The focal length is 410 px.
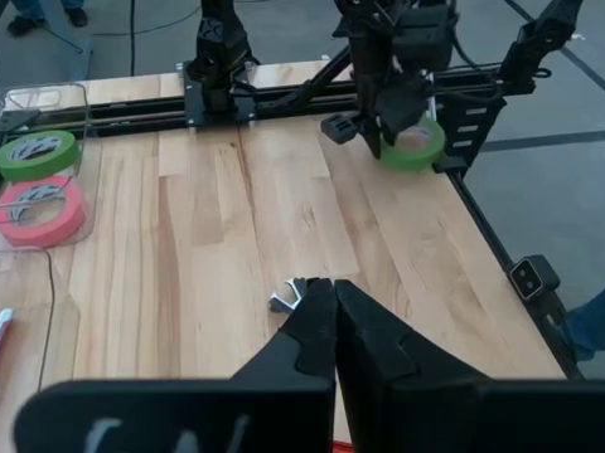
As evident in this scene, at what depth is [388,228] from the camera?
0.618 m

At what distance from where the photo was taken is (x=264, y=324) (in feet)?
1.683

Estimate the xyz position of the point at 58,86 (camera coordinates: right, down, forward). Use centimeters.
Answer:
(-49.1, -28.2, 81.0)

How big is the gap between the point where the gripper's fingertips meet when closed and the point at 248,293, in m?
0.441

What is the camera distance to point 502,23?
2916 mm

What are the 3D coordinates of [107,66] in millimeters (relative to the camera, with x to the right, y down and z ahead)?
(-1156, -952, 2397)

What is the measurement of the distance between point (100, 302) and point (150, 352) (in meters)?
0.104

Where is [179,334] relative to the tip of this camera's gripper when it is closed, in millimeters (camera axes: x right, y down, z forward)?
(-161, 113, 389)

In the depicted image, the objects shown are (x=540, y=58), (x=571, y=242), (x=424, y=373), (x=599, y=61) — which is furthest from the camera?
(x=599, y=61)

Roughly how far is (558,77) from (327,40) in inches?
57.01

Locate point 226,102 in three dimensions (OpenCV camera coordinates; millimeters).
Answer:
(-137, -222, 729)

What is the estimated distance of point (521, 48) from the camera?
78.5 cm

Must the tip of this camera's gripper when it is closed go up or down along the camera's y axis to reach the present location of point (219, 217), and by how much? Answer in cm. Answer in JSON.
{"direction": "up", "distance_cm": 3.4}

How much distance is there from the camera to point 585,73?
253.5 centimetres

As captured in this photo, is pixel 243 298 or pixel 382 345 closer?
pixel 382 345

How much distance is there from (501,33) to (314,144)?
275.7 centimetres

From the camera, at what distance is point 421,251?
1.945 ft

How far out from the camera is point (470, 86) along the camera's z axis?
0.837 meters

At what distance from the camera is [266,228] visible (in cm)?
60.8

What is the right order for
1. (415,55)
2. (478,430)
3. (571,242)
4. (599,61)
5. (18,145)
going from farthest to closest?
(599,61)
(571,242)
(18,145)
(415,55)
(478,430)

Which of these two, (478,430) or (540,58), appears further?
(540,58)

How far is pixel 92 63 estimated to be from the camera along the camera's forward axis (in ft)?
7.908

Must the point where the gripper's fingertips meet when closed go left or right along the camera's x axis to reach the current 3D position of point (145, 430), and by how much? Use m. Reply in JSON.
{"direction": "left", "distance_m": 0.022}

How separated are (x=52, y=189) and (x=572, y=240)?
1838 mm

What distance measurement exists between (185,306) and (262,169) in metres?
0.270

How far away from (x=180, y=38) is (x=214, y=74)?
2.282 metres

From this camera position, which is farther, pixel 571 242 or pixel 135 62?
pixel 135 62
